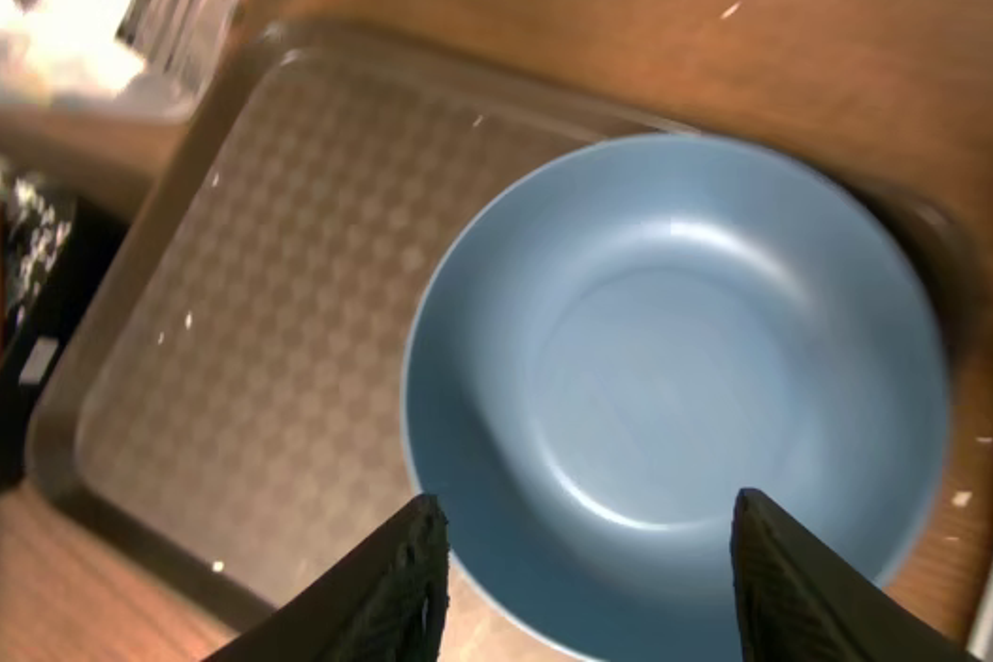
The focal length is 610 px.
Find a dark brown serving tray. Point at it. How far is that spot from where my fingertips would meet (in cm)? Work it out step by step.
Where the fingertips would meet: at (573, 544), depth ~ 9.5 cm
Dark brown serving tray: at (213, 447), depth ~ 31.2 cm
Ahead = object depth - fingertip depth = 31.2 - 9.5 = 21.7 cm
Right of the fingertips ~ -18.5 cm
Down from the fingertips ~ 3.1 cm
Distance = sqrt(ahead**2 + right**2 + down**2) = sqrt(21.7**2 + (-18.5)**2 + 3.1**2) = 28.7 cm
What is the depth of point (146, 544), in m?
0.31
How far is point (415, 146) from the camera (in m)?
0.33
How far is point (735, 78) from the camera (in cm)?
30.4
